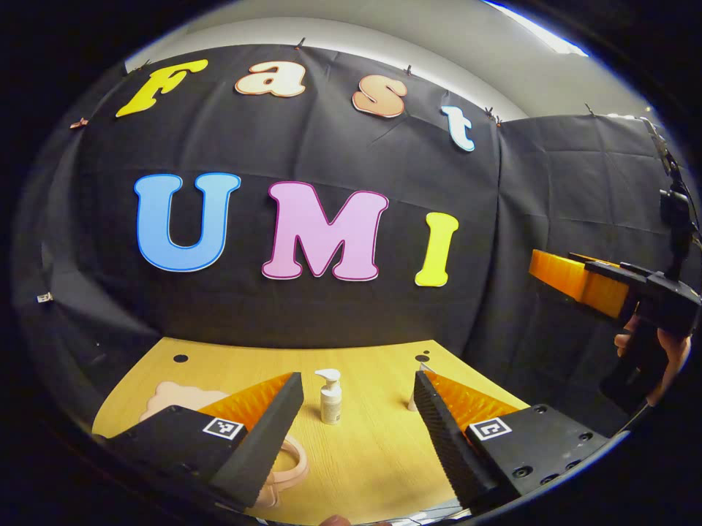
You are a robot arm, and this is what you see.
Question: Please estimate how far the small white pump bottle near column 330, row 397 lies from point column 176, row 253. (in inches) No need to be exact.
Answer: 23 inches

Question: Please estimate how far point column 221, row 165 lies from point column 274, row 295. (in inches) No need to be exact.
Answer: 19 inches

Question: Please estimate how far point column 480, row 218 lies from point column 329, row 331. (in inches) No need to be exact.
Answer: 31 inches

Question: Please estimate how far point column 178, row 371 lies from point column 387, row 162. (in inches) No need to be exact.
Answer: 40 inches

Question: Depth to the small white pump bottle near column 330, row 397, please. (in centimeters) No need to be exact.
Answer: 42 centimeters

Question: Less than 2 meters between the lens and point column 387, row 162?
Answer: yes

